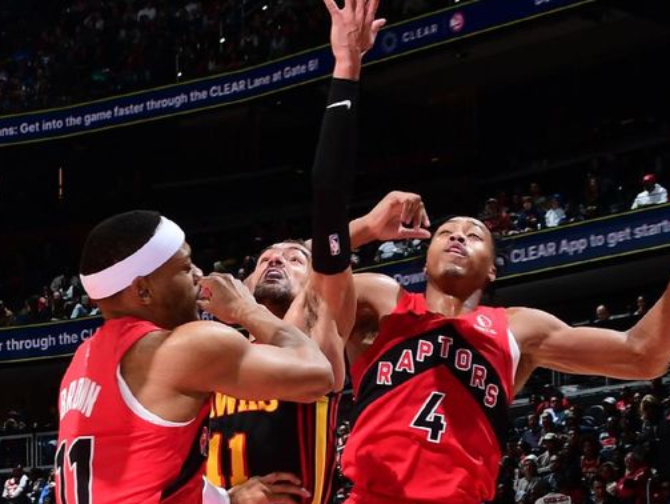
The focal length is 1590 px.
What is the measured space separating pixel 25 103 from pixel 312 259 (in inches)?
1064

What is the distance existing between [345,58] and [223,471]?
1.64 m

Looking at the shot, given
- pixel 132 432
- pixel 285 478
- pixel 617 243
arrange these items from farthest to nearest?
pixel 617 243 > pixel 285 478 > pixel 132 432

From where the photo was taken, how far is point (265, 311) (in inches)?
185

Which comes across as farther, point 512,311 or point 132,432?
point 512,311

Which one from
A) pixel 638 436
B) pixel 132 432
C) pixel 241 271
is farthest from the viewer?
pixel 241 271

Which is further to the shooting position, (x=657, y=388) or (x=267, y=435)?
(x=657, y=388)

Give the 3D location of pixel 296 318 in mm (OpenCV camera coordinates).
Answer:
(-134, 229, 5527)

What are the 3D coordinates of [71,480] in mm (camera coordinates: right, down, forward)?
(-727, 631, 4358)

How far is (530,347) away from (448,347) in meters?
0.45

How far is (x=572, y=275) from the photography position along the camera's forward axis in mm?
24775

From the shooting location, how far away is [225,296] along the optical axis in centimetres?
472

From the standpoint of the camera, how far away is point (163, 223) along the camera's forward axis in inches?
173

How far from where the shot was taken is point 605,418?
17801 mm

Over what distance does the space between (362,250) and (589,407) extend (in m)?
7.06

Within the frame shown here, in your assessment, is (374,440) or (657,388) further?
(657,388)

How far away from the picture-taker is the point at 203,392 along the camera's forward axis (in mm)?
4328

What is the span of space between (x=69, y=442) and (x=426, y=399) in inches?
63.8

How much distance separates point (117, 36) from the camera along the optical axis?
32356mm

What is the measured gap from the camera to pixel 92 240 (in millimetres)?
4380

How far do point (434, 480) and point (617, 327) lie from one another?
49.7 ft

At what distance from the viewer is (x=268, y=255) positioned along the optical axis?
6.21m

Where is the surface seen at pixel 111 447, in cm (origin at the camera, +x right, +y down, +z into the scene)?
(-61, 53, 430)
